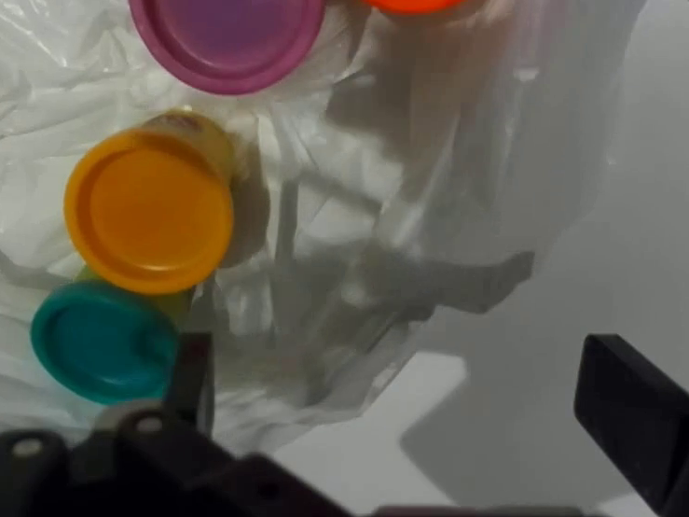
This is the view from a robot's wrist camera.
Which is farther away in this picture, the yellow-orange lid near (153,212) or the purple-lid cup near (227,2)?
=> The yellow-orange lid.
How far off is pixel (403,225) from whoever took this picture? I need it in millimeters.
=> 184 mm.
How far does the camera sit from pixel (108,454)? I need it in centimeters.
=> 11.0 cm.
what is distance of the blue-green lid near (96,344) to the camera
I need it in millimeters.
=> 217 mm.
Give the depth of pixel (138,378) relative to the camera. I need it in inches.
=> 8.7 in.
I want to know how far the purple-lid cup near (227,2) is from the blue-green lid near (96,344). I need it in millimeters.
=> 115 mm.
